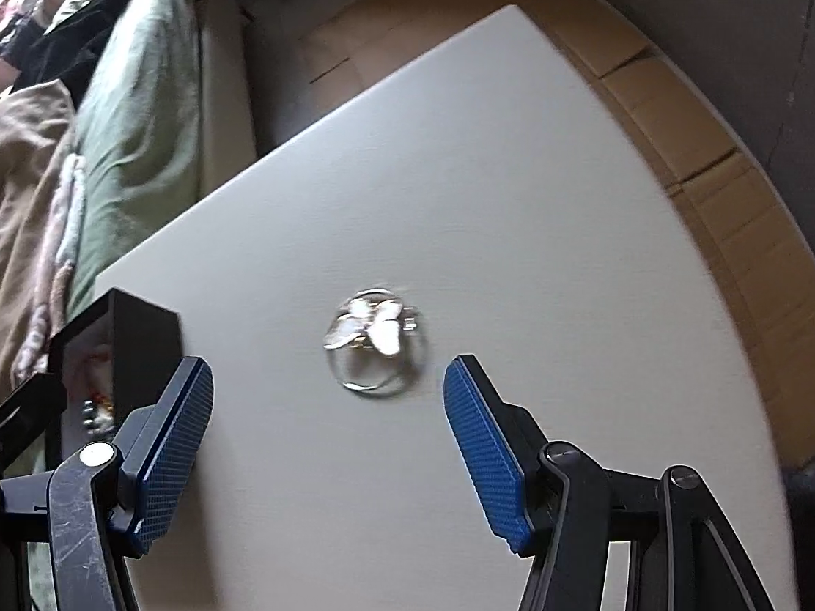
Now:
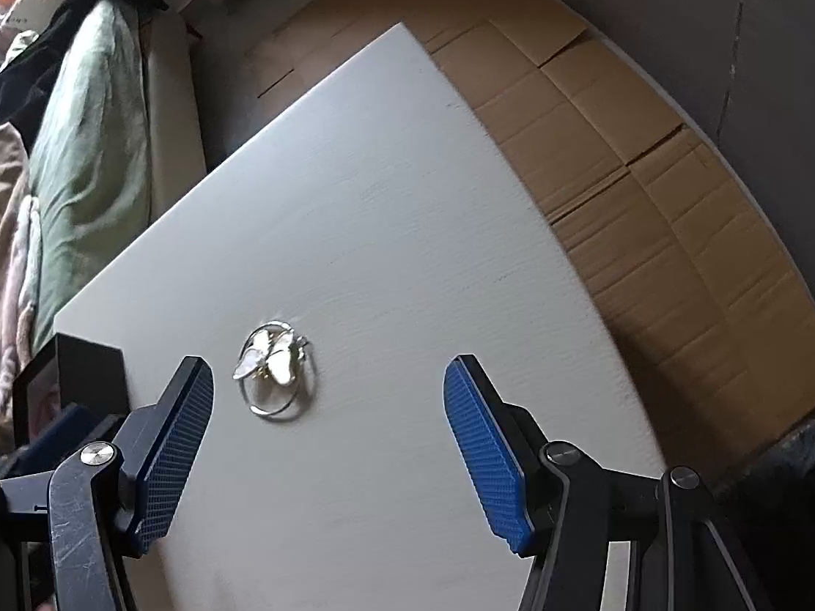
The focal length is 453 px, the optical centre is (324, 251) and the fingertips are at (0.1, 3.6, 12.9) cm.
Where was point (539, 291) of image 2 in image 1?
[668, 276]
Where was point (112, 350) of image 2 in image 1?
[168, 313]
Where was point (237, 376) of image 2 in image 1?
[329, 346]
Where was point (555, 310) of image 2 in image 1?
[682, 295]
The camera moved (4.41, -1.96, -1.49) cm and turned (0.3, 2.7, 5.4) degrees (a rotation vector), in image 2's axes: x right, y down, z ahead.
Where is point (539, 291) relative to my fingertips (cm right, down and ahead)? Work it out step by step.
In image 1: (668, 276)
Lens distortion: too large to triangulate
Estimated depth ≈ 16.3 cm
Right of the camera ≈ 8.4 cm
Down from the camera ≈ 1.6 cm
From the fingertips = (right, down, depth) - fingertips = (8.4, 1.6, 16.3) - (0.1, 3.6, 12.9) = (8.3, -2.0, 3.4) cm
If I closed now, would that point be between the fingertips? no
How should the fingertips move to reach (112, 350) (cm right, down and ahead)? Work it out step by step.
In image 1: (168, 313)
Lens distortion: too large to triangulate
Estimated depth ≈ 31.7 cm
Right of the camera ≈ -16.4 cm
Down from the camera ≈ 7.7 cm
From the fingertips = (right, down, depth) - fingertips = (-16.4, 7.7, 31.7) - (0.1, 3.6, 12.9) = (-16.5, 4.1, 18.8) cm
If I closed now, would that point be between the fingertips? no
